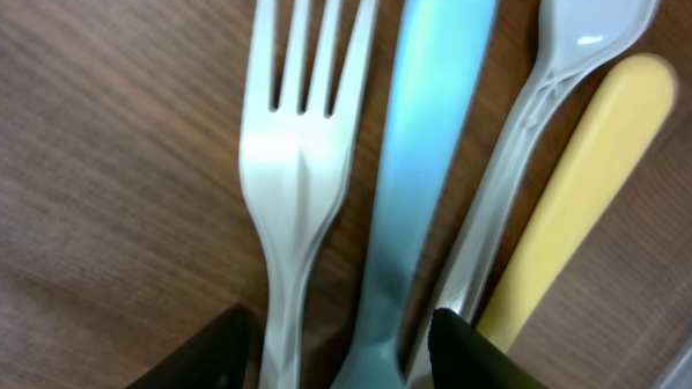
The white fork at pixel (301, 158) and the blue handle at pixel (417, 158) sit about 28 mm from each other.
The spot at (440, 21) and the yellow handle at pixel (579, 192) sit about 62 mm from each other.
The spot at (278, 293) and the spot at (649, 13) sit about 119 mm from each other.
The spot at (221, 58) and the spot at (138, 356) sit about 78 mm from each other.
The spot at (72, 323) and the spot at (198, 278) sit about 32 mm from each other.
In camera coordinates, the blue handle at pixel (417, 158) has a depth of 93 mm.
